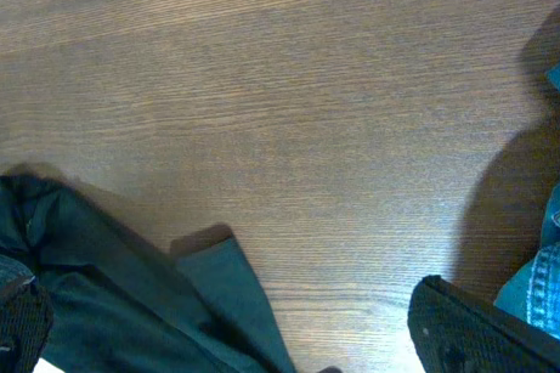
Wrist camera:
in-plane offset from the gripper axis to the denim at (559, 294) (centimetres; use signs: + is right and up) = (21, -12)
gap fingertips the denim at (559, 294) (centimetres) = 27
